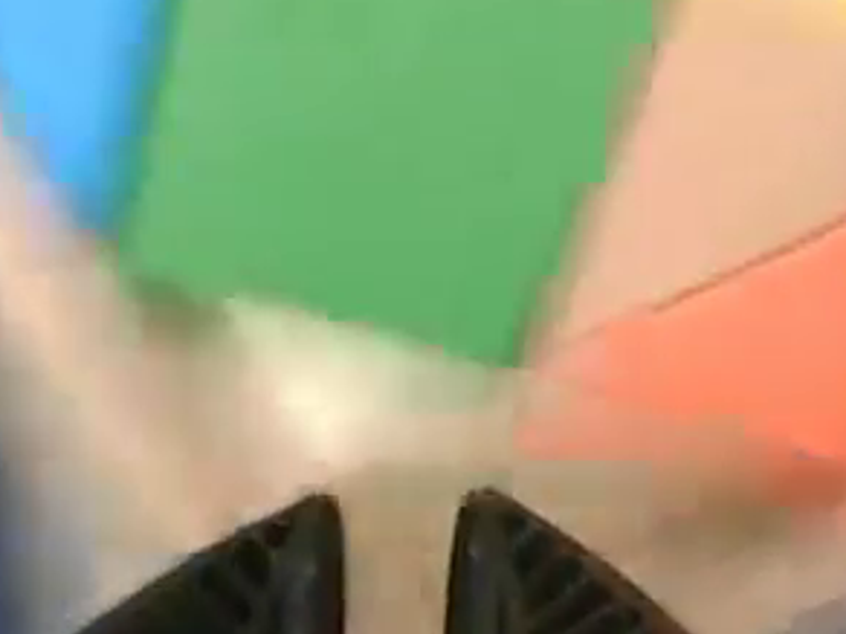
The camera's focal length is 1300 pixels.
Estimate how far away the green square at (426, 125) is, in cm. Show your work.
Real size ~ 3.7 cm
Edge pixels: (172, 50), (602, 178)
Apparent size = sqrt((602 - 172)**2 + (178 - 50)**2) = 449 px
Depth = focal length * real size / apparent size = 1300 * 3.7 / 449 = 10.7 cm
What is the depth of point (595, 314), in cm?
11.8
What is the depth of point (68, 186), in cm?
11.1
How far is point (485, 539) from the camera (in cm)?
11.9
